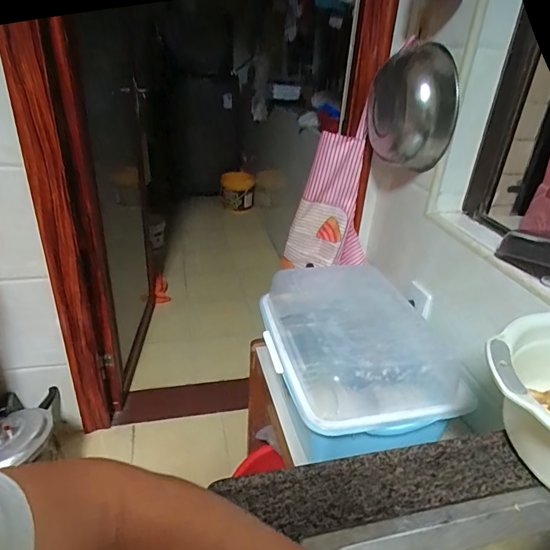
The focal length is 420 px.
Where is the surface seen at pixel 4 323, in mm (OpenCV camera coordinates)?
(-753, 135, 1169)

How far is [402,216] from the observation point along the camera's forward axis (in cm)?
112.5

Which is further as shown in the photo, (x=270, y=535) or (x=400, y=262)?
(x=400, y=262)

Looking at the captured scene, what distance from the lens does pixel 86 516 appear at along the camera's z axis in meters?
0.310

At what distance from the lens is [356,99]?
3.457ft

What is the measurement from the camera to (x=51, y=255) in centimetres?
112.6

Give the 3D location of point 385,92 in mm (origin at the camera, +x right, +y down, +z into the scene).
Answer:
(260, -429, 985)

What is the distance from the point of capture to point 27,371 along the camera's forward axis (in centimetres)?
124.7

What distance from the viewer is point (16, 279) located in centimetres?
111.1

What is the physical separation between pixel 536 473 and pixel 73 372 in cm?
124.1

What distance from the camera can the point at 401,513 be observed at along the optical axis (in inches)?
16.29

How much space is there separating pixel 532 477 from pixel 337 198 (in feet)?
2.641

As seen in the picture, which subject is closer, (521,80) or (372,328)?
(372,328)

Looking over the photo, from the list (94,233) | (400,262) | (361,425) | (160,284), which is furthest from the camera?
(160,284)

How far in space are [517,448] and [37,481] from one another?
48.6 centimetres

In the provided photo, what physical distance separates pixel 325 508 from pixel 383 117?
0.884m

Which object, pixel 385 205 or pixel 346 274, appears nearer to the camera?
pixel 346 274

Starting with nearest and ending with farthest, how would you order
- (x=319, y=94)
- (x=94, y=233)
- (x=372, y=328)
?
(x=372, y=328) → (x=94, y=233) → (x=319, y=94)

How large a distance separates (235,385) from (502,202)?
1.091 metres

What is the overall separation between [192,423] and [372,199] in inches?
38.74

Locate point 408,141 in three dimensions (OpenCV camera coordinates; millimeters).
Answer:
(293, -294, 922)

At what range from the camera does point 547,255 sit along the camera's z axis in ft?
2.280

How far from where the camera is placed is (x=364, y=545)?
387mm
